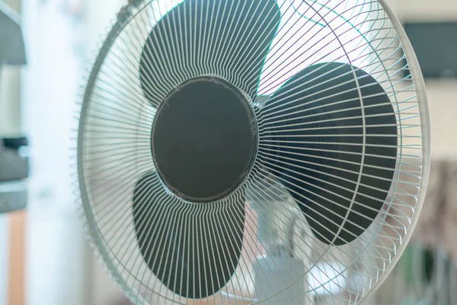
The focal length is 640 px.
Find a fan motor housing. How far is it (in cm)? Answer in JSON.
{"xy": [204, 139], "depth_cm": 67.3}
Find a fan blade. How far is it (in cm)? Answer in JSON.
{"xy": [333, 146], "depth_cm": 64.2}
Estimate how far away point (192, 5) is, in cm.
68.7
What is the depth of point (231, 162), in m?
0.664
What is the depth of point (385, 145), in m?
0.634
